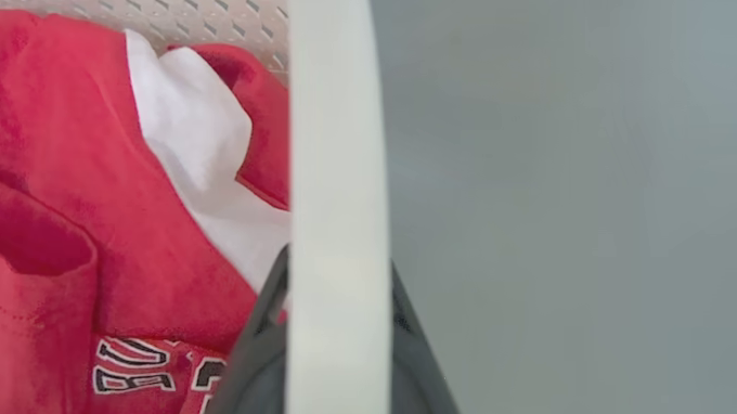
depth from camera for point (214, 175)
(1) 24.1 cm
(2) 16.3 cm
(3) 7.5 cm
(4) 11.0 cm
=> 2
Depth reading at point (18, 384)?
(1) 10.9 cm
(2) 15.6 cm
=> 2
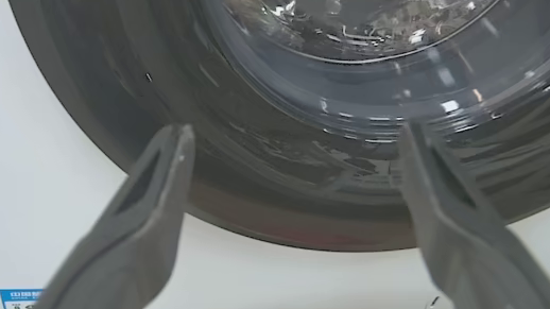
depth from camera for point (61, 178)
(1) 20.3 cm
(2) 10.1 cm
(3) 5.0 cm
(4) 40.8 cm
=> 4
Depth reading at point (318, 123)?
(1) 39.2 cm
(2) 24.1 cm
=> 1
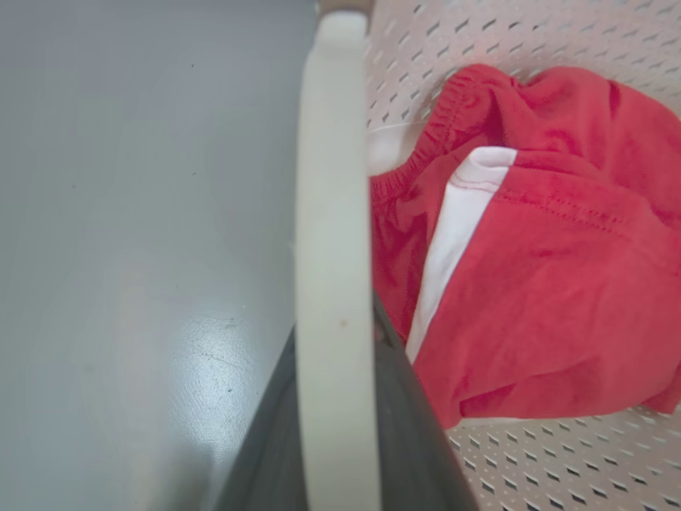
depth from camera for point (555, 133)
(1) 13.8 cm
(2) 8.1 cm
(3) 4.7 cm
=> 1
Depth reading at point (570, 207)?
(1) 7.7 cm
(2) 12.8 cm
=> 2
